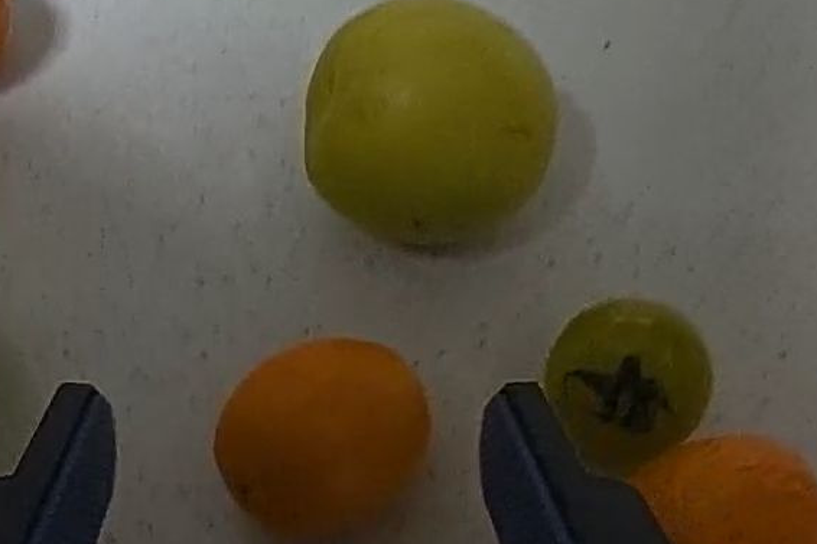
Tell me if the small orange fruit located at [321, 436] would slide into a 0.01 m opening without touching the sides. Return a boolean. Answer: False
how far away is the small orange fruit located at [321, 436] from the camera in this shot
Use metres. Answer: 0.133 m
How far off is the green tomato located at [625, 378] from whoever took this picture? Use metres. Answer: 0.137 m
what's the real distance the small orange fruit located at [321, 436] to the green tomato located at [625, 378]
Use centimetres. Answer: 5.1 cm
